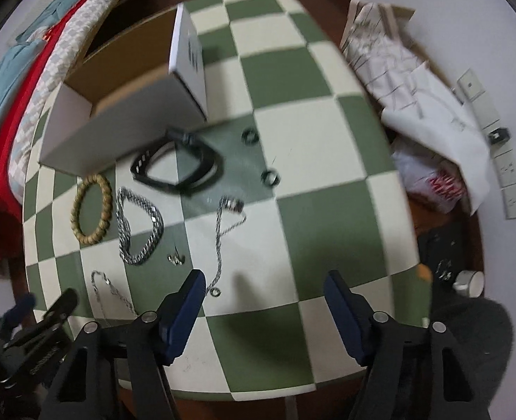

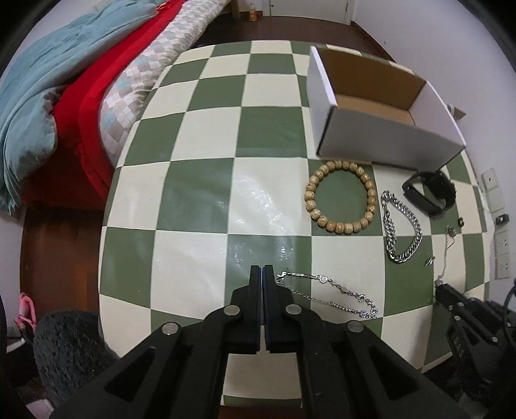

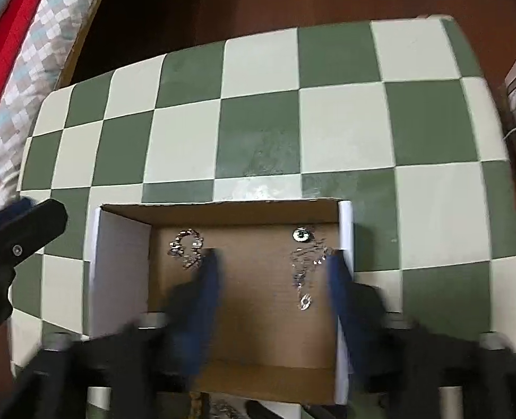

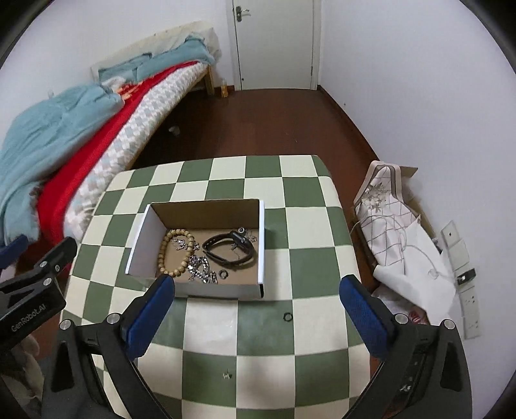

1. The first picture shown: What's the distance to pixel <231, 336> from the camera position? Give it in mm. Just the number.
152
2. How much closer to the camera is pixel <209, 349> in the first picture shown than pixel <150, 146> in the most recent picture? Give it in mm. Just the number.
1194
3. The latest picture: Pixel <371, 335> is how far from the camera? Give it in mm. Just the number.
65
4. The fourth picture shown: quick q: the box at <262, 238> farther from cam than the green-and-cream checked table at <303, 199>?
no
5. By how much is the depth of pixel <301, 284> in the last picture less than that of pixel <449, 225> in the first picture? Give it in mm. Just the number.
235
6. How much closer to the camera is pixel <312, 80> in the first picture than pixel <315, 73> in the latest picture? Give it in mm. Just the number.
1560
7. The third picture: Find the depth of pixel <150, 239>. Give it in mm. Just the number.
289
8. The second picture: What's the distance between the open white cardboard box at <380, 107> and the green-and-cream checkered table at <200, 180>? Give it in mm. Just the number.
271
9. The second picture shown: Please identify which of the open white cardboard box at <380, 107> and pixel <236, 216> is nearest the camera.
pixel <236, 216>
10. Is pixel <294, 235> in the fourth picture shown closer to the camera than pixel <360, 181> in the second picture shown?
no
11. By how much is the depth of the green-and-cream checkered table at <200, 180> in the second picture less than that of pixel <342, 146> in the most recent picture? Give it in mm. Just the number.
1036
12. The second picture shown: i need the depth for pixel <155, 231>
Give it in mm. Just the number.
180
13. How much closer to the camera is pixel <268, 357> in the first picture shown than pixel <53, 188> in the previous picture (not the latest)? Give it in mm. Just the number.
201
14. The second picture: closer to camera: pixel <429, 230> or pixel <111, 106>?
pixel <429, 230>
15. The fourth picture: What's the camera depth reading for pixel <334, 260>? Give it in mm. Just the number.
292
